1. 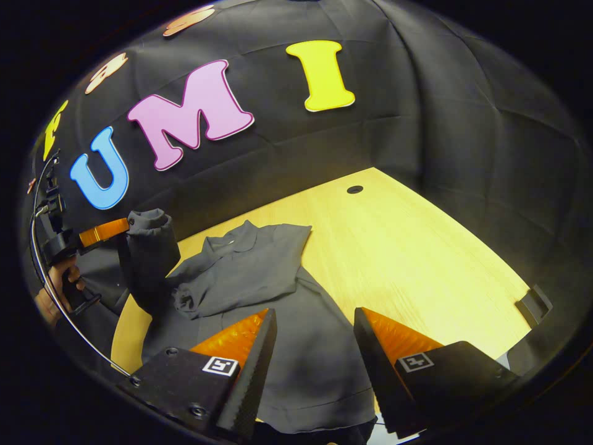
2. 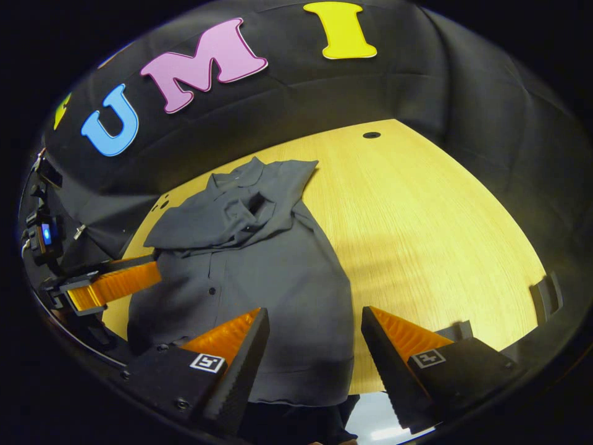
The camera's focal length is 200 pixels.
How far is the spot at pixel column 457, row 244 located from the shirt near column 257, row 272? Approximately 304 mm.
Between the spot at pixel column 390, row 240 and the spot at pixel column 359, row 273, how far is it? Approximately 72 mm.
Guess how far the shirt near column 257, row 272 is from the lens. Approximately 304 mm.
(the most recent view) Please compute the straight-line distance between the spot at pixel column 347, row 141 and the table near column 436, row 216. Approximately 381 mm.
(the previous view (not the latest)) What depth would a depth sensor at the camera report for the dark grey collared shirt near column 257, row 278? Approximately 398 mm.
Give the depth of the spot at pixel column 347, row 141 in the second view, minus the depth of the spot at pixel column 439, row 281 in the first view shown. 273 mm.
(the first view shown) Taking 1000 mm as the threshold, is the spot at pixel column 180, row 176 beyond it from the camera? No.
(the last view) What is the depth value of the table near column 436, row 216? Approximately 248 mm.
